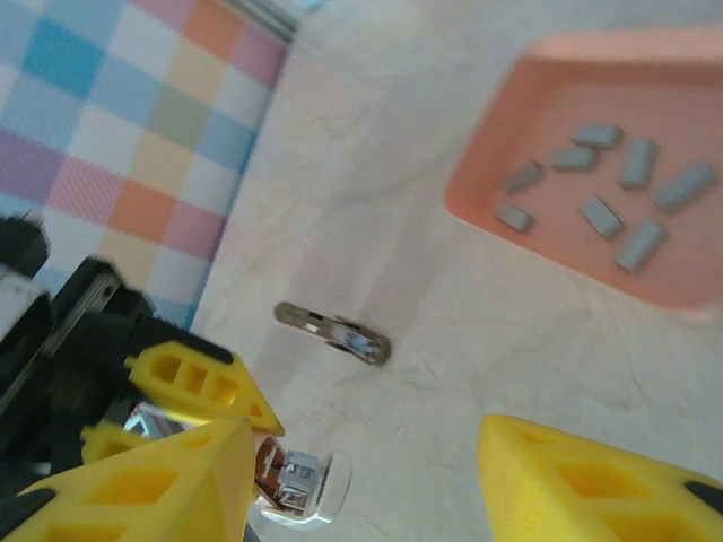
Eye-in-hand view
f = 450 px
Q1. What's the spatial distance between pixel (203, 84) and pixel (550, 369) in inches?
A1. 29.9 inches.

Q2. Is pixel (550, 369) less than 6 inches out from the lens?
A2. No.

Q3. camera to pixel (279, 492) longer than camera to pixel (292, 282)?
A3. No.

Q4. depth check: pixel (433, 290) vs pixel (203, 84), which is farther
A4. Pixel (203, 84).

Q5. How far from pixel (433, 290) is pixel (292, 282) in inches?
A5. 8.8 inches.

